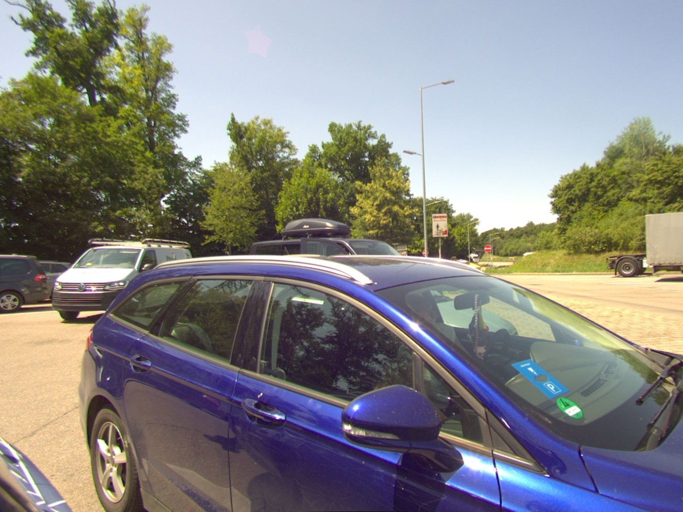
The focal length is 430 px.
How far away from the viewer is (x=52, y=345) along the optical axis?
797 centimetres

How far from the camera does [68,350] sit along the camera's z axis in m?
7.45

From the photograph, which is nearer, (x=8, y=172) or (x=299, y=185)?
(x=8, y=172)

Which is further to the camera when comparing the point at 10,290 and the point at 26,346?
the point at 10,290

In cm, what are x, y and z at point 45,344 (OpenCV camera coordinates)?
(-541, 158, 807)

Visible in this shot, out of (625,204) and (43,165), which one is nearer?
(43,165)

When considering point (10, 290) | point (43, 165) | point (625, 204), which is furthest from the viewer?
point (625, 204)

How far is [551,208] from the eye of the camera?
5085 centimetres

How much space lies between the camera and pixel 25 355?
7.15 m

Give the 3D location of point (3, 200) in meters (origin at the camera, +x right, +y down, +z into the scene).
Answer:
(-18.28, -2.95, 23.94)

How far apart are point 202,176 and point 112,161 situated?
1463 centimetres

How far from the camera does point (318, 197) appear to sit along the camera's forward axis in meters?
34.9

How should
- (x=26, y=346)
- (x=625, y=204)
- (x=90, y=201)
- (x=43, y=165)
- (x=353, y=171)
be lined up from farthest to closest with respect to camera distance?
(x=353, y=171) > (x=625, y=204) > (x=90, y=201) > (x=43, y=165) > (x=26, y=346)

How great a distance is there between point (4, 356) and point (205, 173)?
44310 mm

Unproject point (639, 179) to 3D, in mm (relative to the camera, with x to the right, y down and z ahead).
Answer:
(27190, -6779, 37690)

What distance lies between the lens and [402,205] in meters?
24.2

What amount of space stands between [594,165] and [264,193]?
37645mm

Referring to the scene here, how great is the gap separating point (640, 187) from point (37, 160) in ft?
170

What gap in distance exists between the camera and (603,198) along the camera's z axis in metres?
43.1

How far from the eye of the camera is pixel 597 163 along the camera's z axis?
4792 centimetres

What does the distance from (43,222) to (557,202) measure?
4758cm

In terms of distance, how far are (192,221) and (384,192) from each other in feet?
68.6

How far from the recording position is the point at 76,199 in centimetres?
2809
